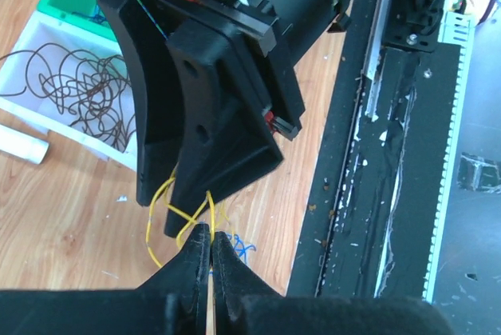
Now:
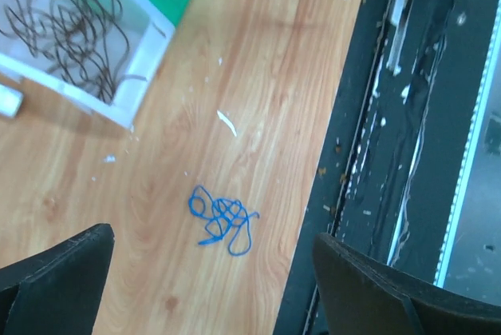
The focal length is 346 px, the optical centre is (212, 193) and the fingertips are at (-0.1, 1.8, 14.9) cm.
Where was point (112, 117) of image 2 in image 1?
[124, 162]
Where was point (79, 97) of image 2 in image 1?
[97, 146]
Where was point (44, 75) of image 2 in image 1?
[67, 128]
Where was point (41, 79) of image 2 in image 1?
[64, 131]
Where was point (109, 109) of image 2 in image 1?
[123, 156]
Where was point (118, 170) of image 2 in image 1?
[129, 209]
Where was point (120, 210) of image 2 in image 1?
[131, 244]
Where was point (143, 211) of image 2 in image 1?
[151, 245]
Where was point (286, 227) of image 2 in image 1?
[280, 259]
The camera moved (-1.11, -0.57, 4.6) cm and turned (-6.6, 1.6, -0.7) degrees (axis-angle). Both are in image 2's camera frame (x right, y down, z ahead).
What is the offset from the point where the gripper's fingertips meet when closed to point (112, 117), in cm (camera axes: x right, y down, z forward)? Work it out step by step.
Same point in image 1: (124, 162)
Lens distortion: small
Without the rotation = (124, 162) rotated by (6.6, -1.6, 0.7) degrees = (113, 120)
Disparity in y = 120 - 117 = 3 px, too small to triangulate
Estimated depth ~ 34.0 cm
Right of the camera ~ -10.0 cm
Down from the camera ~ -7.5 cm
From the fingertips = (right, down, depth) - fingertips = (-10.0, -7.5, 34.0) - (-0.1, 1.8, 14.9) = (-9.9, -9.3, 19.1) cm
Is that point where the fingertips would close? no
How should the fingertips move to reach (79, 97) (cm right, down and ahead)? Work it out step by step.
Same point in image 1: (97, 146)
Lens distortion: small
Without the rotation = (97, 146) rotated by (6.6, -1.6, 0.7) degrees = (84, 102)
Disparity in x = 84 - 79 = 5 px, too small to triangulate
Estimated depth ~ 31.3 cm
Right of the camera ~ -12.2 cm
Down from the camera ~ -8.7 cm
From the fingertips = (right, down, depth) - fingertips = (-12.2, -8.7, 31.3) - (-0.1, 1.8, 14.9) = (-12.1, -10.5, 16.4) cm
Is that point where the fingertips would close? no
